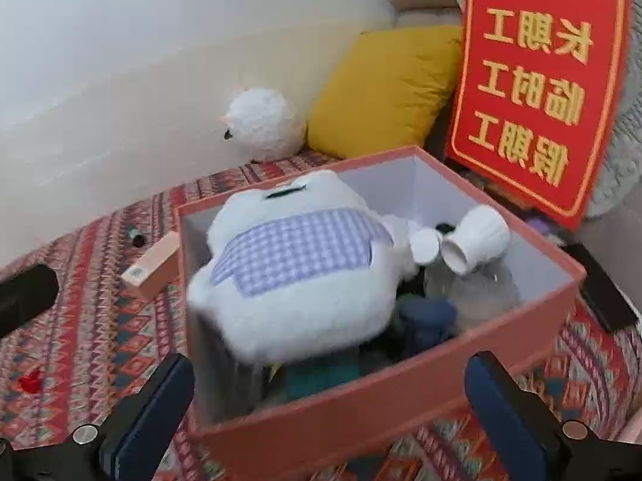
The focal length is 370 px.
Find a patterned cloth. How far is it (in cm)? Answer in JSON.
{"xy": [293, 249], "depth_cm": 23.4}
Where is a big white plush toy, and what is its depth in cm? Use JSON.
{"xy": [264, 123], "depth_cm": 80.7}
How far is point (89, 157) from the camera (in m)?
0.743
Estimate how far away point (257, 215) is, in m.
0.274
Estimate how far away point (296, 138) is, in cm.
85.7
